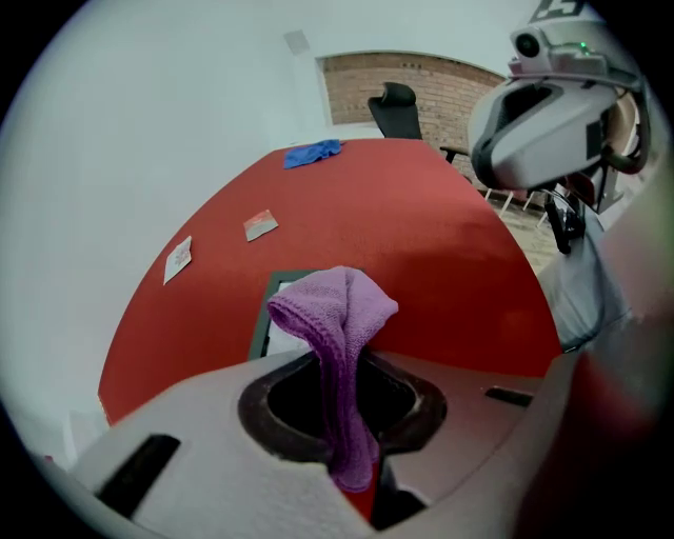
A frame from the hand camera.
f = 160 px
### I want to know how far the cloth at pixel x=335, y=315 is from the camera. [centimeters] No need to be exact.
10 centimeters.

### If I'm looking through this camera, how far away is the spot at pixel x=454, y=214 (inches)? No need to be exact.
9 inches.

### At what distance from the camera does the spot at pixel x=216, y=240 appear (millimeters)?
282 millimeters.

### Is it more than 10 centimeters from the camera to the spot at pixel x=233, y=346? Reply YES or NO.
YES.

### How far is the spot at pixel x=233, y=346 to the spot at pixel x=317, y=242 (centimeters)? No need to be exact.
18 centimeters.

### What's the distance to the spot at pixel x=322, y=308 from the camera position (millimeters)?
97 millimeters.

